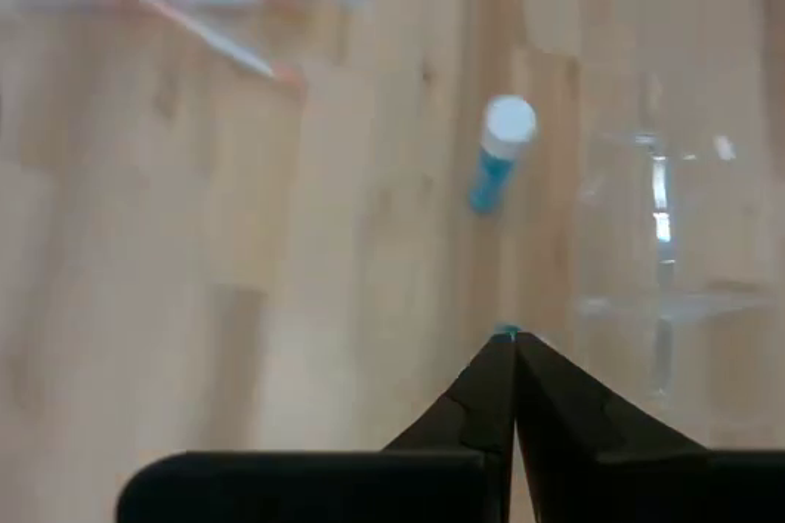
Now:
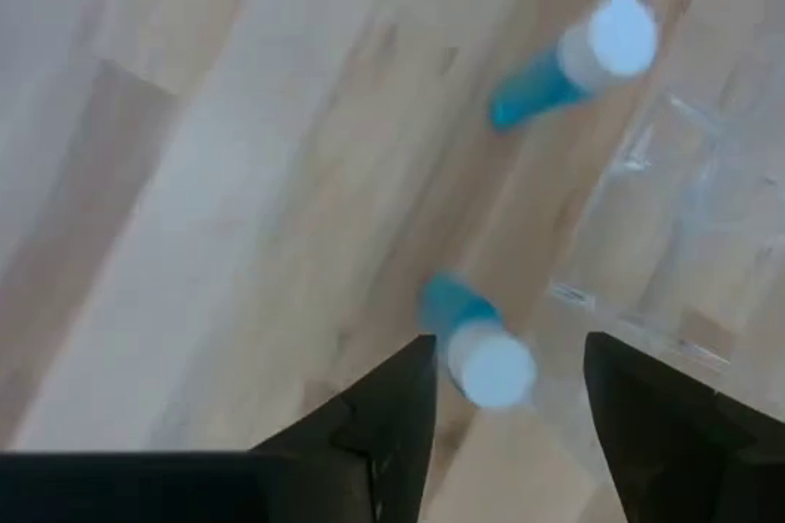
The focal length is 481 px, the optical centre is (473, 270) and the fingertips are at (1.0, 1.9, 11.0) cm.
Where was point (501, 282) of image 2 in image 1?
[536, 314]
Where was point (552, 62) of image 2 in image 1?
[484, 152]
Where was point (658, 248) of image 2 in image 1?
[652, 243]
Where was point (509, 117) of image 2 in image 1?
[482, 199]
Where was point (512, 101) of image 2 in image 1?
[479, 189]
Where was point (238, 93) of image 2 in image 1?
[302, 273]
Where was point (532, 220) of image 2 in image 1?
[536, 261]
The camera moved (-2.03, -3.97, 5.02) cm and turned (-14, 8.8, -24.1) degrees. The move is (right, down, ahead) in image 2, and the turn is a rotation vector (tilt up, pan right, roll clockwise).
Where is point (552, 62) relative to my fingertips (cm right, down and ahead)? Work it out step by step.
Same point in image 1: (484, 152)
Lens distortion: small
Without the rotation = (484, 152) rotated by (14, -8.8, 24.1) degrees = (487, 21)
Shift in x = 487 - 552 = -65 px
Pixels from centre = 487 - 473 = 14 px
Depth = (focal length × move right - pixels from centre × move ahead) / shift = (481 × (-2.03) - 14 × 5.02) / (-65) = (-976.43 - 70.28) / (-65) = -1046.71 / (-65) = 16.1 cm
Right of the camera = (x - centre x) × depth / focal length = (552 - 473) × 16.1 / 481 = 2.6 cm
Down from the camera = (y - centre y) × depth / focal length = (62 - 270) × 16.1 / 481 = -7.0 cm
Offset = (right, down, depth) - fingertips = (2.6, -7.0, 16.1) - (1.0, 1.9, 11.0) = (1.6, -8.9, 5.1) cm
Is that point where the fingertips would close? no
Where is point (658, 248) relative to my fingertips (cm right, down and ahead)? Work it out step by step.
Same point in image 1: (652, 243)
Lens distortion: small
Without the rotation = (652, 243) rotated by (14, -8.8, 24.1) degrees = (597, 189)
Shift in x = 597 - 658 = -61 px
Pixels from centre = 597 - 473 = 124 px
Depth = (focal length × move right - pixels from centre × move ahead) / shift = (481 × (-2.03) - 124 × 5.02) / (-61) = (-976.43 - 622.48) / (-61) = -1598.91 / (-61) = 26.2 cm
Right of the camera = (x - centre x) × depth / focal length = (658 - 473) × 26.2 / 481 = 10.1 cm
Down from the camera = (y - centre y) × depth / focal length = (248 - 270) × 26.2 / 481 = -1.2 cm
Offset = (right, down, depth) - fingertips = (10.1, -1.2, 26.2) - (1.0, 1.9, 11.0) = (9.1, -3.1, 15.2) cm
Is that point where the fingertips would close? no
